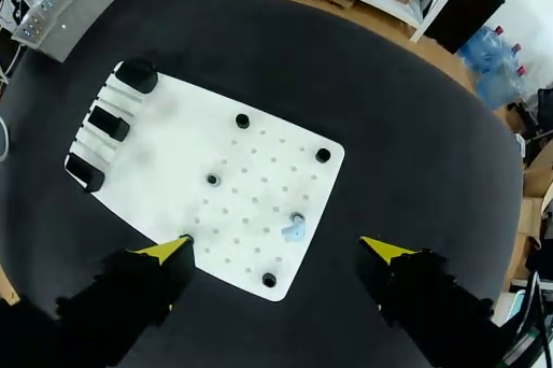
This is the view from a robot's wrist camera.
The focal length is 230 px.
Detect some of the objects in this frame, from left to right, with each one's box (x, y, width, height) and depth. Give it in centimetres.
1. white pegboard: [70, 65, 274, 236], 19.9 cm
2. light blue plastic part: [282, 214, 25, 28], 16.5 cm

